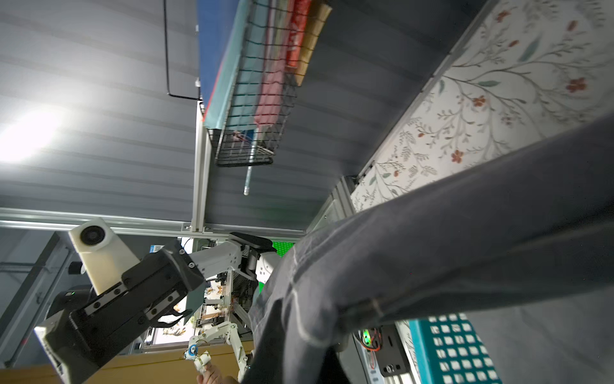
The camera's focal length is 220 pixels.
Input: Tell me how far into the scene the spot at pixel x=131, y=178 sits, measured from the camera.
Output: 50.5 cm
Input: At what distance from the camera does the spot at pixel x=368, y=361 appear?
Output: 42.8 cm
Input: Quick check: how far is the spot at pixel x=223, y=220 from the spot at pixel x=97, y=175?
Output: 31.0 cm
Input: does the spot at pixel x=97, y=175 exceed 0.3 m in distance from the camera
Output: yep
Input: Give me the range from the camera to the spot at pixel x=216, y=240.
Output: 65.7 cm
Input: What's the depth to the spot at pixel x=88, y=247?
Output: 24.8 cm
